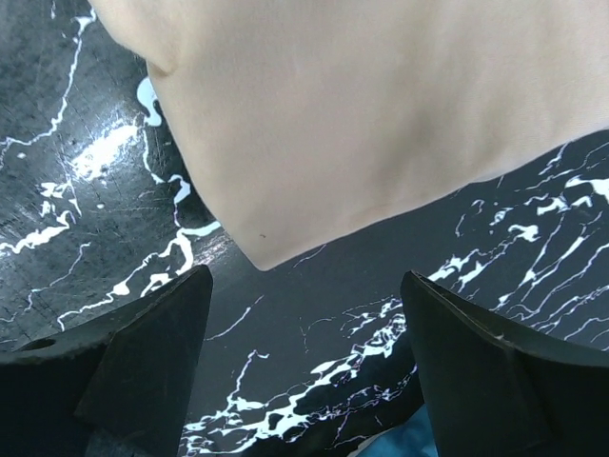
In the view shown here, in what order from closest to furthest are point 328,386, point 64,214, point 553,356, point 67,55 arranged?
point 553,356
point 67,55
point 64,214
point 328,386

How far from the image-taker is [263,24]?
117mm

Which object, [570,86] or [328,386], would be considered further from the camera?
[328,386]

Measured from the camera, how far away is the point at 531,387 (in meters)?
0.063

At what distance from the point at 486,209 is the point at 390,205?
0.078m

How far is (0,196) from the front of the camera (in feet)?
0.472

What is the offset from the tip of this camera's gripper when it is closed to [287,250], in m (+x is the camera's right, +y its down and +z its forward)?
(-0.007, -0.012, 0.002)

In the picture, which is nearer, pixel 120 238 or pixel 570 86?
pixel 570 86

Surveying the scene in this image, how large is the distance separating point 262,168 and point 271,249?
33mm

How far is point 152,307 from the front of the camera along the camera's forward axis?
10.3 cm

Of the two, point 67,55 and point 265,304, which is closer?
point 67,55

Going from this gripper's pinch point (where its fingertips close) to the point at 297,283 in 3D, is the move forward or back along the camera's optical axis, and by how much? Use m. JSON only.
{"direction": "forward", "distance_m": 0.046}

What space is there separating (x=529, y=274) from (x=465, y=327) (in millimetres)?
172

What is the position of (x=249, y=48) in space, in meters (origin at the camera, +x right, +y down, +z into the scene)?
(-0.019, -0.059, 0.118)

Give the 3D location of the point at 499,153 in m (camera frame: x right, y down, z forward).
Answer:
(0.072, -0.030, 0.139)

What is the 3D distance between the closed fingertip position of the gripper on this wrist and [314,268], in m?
0.043

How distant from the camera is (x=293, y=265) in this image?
189mm

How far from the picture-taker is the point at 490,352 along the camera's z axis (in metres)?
0.077

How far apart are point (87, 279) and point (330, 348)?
13.6 centimetres

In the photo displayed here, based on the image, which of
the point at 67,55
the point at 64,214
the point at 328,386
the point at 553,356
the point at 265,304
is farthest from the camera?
the point at 328,386

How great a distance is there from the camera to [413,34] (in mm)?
129

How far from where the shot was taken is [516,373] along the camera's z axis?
6.7 centimetres

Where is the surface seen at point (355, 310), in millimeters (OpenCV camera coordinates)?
(27, 45, 213)

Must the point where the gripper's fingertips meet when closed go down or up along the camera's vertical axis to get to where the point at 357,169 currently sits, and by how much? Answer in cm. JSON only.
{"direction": "up", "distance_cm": 4.3}

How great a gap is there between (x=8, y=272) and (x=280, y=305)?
12.4 centimetres

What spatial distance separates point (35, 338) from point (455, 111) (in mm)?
214

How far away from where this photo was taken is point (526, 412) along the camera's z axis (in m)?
0.064
